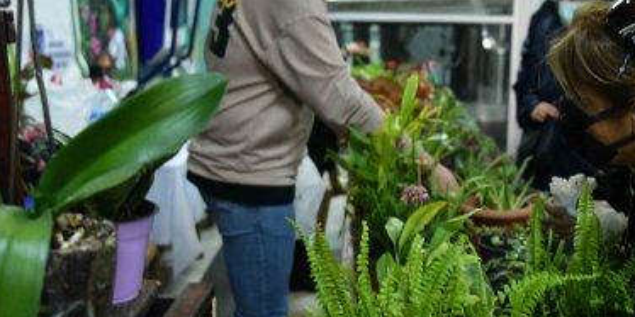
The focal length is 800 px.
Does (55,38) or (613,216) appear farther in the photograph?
(55,38)

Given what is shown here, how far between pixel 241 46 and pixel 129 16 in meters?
2.78

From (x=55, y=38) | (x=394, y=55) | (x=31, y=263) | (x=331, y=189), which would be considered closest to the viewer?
(x=31, y=263)

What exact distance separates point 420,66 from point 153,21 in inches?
64.6

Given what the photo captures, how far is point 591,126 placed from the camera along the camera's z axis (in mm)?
1121

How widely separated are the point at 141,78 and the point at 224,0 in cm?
262

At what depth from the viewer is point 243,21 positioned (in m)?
2.05

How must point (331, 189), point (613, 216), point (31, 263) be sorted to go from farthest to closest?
1. point (331, 189)
2. point (613, 216)
3. point (31, 263)

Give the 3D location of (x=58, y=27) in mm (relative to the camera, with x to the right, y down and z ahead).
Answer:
(-1076, -543, 3483)

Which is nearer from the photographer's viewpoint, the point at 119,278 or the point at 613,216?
the point at 119,278

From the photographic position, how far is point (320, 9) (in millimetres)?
2035

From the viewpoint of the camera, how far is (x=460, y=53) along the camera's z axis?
5.80m

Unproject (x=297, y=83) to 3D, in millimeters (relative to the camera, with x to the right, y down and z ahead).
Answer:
(-47, -187, 2032)

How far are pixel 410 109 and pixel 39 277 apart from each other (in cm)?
154

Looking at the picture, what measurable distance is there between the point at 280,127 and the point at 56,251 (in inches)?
55.4

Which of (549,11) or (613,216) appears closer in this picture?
(613,216)

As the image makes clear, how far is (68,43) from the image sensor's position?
11.8 feet

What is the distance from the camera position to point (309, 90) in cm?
203

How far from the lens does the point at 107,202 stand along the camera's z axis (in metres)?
0.96

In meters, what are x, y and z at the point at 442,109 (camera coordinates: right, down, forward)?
(0.52, -0.21, 3.30)

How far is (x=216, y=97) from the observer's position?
794 millimetres

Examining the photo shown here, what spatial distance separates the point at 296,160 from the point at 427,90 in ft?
4.56

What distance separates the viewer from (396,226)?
1545 mm
